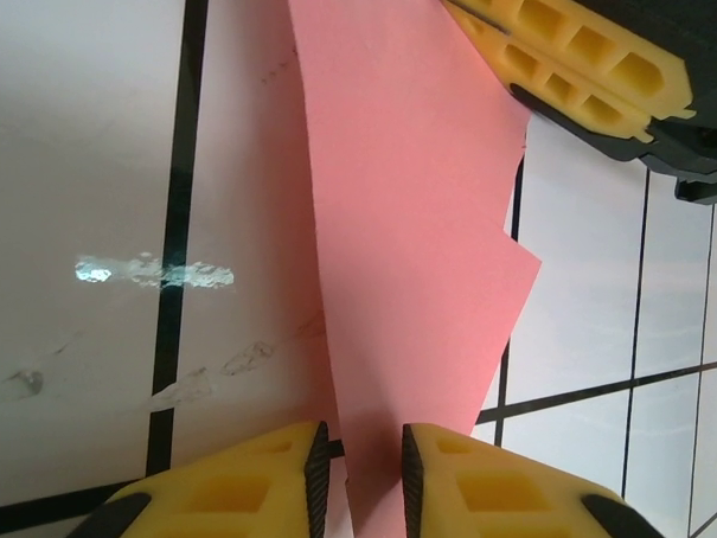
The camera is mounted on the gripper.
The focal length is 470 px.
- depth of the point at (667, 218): 223 mm
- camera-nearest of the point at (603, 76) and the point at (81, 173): the point at (81, 173)
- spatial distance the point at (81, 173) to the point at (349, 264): 53 mm
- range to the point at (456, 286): 125 mm
